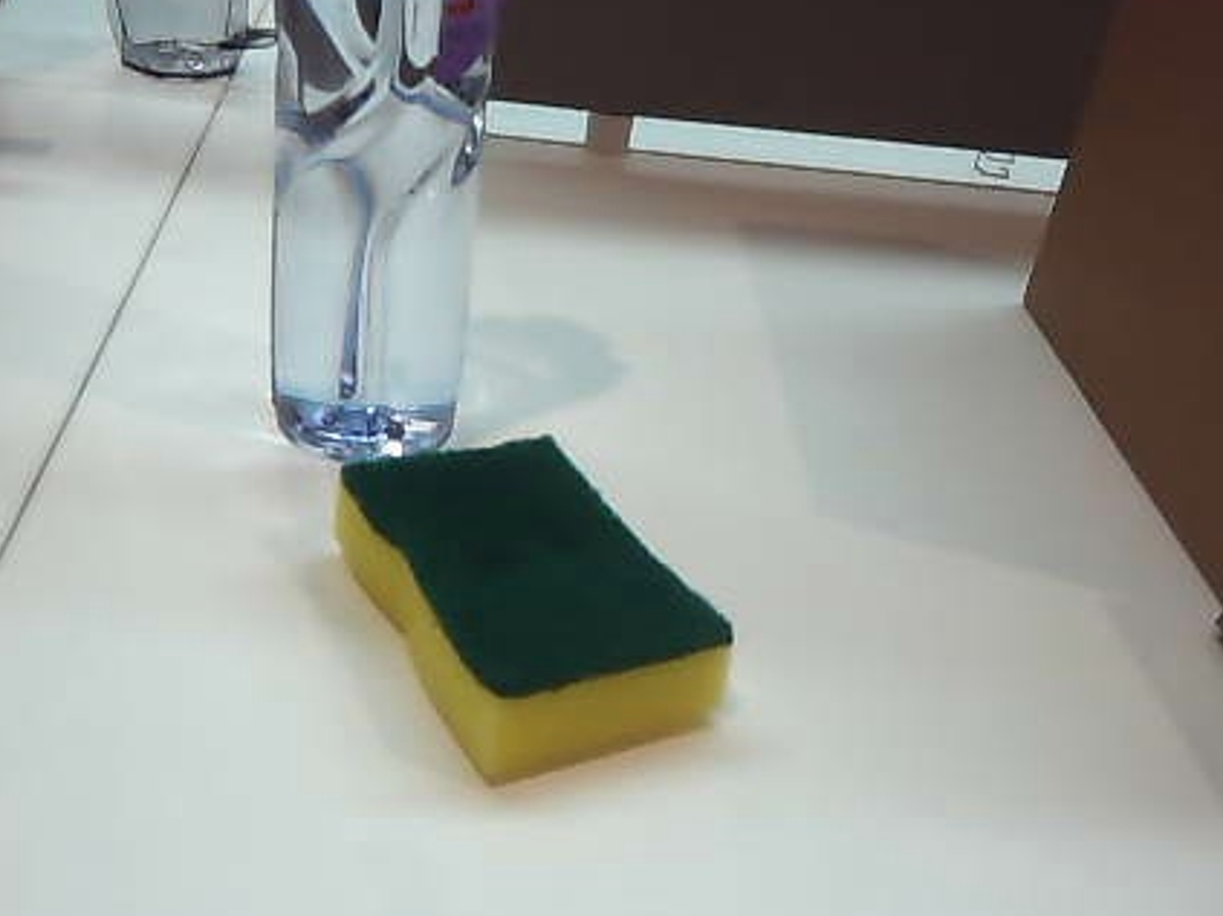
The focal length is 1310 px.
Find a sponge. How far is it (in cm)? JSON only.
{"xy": [562, 645], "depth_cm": 32.1}
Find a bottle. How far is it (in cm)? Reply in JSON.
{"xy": [388, 1], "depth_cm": 34.5}
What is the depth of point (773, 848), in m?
0.31
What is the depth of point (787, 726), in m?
0.35
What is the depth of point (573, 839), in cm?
30.7
